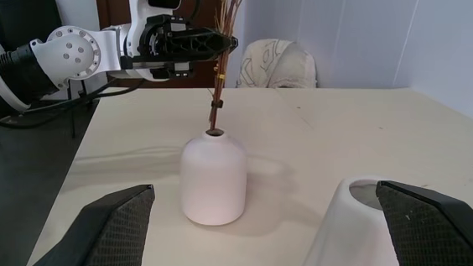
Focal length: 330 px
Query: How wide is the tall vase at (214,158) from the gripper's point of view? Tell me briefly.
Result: About 7.1 cm, judging by the image.
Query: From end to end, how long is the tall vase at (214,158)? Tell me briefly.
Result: About 10.2 cm, I think.
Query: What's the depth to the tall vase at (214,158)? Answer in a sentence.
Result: It's about 33.9 cm away.
